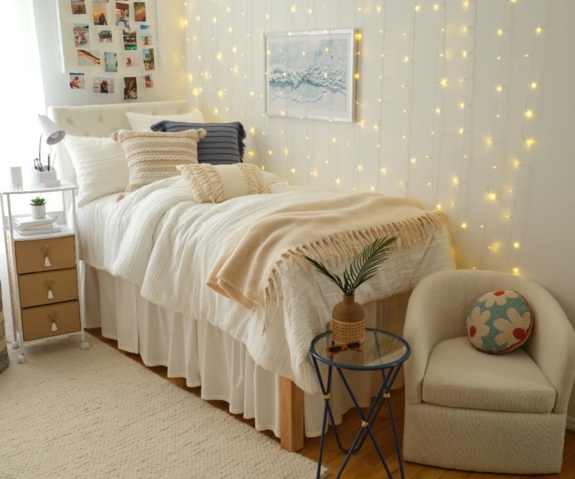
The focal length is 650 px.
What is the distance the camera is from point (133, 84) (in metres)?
4.15

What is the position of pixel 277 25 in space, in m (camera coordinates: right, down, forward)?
(-0.06, -1.20, 3.66)

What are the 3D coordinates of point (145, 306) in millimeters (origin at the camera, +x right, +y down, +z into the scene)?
(-692, 326, 3180)

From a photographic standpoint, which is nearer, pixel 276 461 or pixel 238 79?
pixel 276 461

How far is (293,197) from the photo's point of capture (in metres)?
3.05

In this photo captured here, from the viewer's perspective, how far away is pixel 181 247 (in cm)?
281

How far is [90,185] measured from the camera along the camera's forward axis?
348 cm

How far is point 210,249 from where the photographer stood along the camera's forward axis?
2.67m

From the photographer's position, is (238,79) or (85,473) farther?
(238,79)

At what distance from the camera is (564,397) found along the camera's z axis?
2.23 m

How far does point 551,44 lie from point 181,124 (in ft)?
6.56

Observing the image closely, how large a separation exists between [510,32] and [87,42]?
8.04 feet

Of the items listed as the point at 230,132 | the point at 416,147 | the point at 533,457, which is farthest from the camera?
the point at 230,132

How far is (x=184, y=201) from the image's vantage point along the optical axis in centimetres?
304

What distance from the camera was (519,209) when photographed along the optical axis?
8.92 ft

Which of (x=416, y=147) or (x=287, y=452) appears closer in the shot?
(x=287, y=452)

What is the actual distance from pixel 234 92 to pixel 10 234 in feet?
5.31

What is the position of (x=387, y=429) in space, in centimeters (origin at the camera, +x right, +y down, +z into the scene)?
(41, 77, 265)

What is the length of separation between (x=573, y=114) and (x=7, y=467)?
2480 millimetres

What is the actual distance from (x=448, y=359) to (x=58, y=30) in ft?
9.37

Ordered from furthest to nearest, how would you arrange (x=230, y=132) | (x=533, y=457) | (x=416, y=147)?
(x=230, y=132), (x=416, y=147), (x=533, y=457)

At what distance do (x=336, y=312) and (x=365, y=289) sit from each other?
0.36 meters

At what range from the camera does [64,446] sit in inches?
99.3
